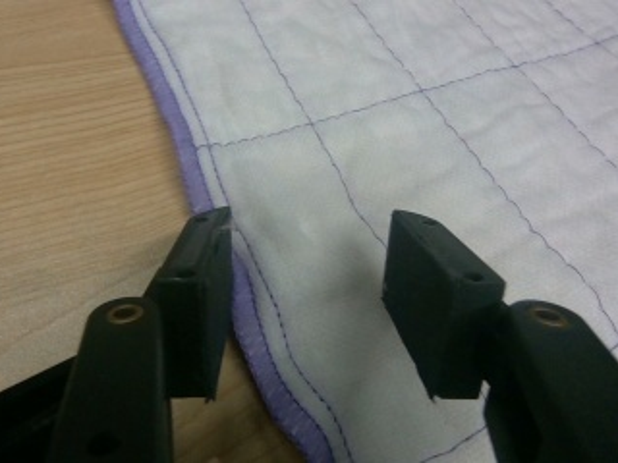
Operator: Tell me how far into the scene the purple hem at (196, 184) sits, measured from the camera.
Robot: 0.122m
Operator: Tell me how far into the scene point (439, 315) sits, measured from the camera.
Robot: 0.076m
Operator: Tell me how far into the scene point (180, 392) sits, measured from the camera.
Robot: 0.072m
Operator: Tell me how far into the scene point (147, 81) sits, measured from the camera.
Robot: 0.137m
